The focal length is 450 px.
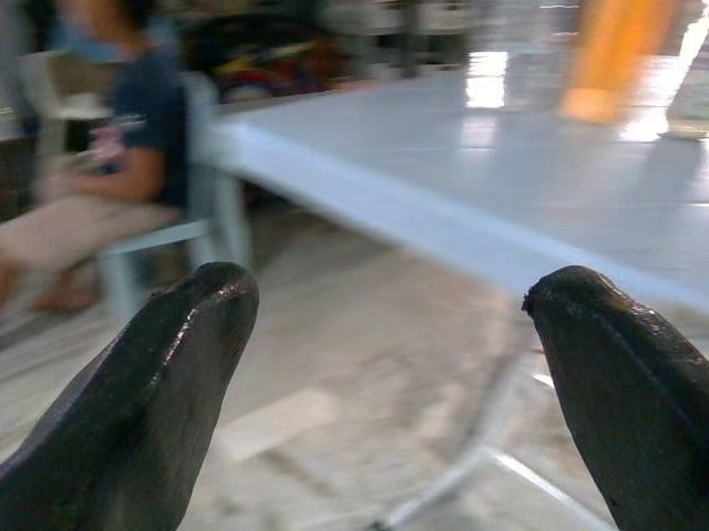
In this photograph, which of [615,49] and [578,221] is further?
[615,49]

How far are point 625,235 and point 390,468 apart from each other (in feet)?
2.69

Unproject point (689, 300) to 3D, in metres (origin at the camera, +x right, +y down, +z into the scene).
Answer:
(0.139, 0.017, 0.186)

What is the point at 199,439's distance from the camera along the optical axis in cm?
7.7

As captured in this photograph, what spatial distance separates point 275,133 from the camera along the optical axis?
37.5 centimetres

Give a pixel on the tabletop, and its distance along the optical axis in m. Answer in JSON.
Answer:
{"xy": [499, 188], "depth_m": 0.282}

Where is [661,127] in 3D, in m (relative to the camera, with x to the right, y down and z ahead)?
(0.256, -0.109, 0.374)

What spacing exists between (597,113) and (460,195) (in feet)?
0.72

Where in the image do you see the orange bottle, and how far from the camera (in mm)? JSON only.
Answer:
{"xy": [615, 56], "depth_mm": 373}

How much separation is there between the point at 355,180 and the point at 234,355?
8.88 inches

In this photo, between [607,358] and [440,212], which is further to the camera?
[440,212]

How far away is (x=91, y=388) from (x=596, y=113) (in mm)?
449

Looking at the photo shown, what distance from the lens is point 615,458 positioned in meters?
0.07

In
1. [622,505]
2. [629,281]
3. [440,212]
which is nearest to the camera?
[622,505]

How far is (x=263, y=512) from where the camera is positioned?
84.8 centimetres

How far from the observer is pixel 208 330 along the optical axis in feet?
0.25

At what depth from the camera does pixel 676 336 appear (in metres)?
0.07

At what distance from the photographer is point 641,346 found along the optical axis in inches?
2.69

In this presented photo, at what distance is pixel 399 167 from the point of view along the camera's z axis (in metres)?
0.31
